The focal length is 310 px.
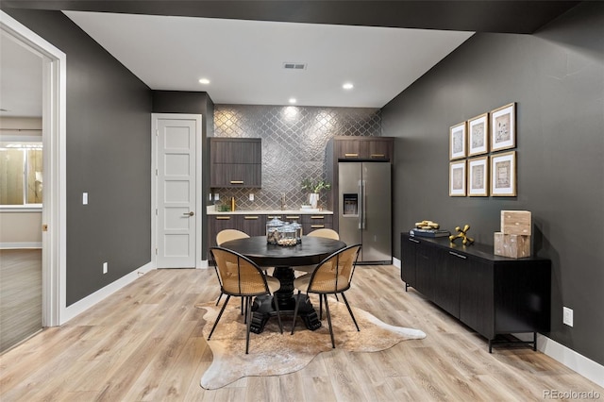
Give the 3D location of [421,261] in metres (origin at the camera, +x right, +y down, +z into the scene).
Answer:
(1.34, 0.68, 3.48)

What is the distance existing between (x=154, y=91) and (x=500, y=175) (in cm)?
506

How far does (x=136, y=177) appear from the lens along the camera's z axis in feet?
14.9

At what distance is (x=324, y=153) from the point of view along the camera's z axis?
596 cm

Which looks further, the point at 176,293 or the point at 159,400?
the point at 176,293

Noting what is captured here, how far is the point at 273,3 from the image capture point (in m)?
2.14

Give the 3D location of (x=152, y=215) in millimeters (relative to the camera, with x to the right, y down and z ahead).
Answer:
(-2424, 237, 5027)

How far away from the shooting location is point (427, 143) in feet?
14.2

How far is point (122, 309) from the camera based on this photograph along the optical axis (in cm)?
330

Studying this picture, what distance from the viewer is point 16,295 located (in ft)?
12.1

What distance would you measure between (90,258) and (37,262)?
3.23 metres

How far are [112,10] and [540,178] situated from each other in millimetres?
3491

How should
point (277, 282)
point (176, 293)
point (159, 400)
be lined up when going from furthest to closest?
1. point (176, 293)
2. point (277, 282)
3. point (159, 400)

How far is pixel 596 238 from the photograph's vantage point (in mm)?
2047

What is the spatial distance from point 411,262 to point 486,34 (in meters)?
2.53

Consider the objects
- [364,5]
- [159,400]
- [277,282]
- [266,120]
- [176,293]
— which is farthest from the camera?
[266,120]

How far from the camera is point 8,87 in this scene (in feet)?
16.5

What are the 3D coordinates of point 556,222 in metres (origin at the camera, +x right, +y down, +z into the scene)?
(1.92, 0.16, 2.34)

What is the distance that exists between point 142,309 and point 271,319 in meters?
1.42

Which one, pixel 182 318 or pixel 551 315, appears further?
pixel 182 318

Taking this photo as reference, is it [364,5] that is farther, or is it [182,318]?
[182,318]

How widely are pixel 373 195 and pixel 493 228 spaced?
2.43m

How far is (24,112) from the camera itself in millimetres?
6539
